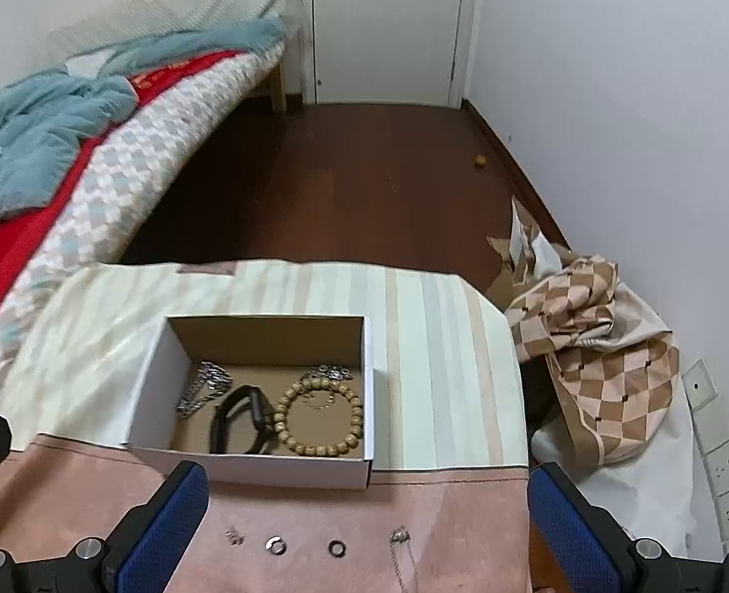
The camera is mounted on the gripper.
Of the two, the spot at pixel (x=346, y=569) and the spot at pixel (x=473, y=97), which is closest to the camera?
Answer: I'd say the spot at pixel (x=346, y=569).
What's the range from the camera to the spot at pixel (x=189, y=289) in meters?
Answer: Somewhere near 0.42 metres.
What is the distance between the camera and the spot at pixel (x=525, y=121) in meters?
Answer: It's about 1.40 metres away.
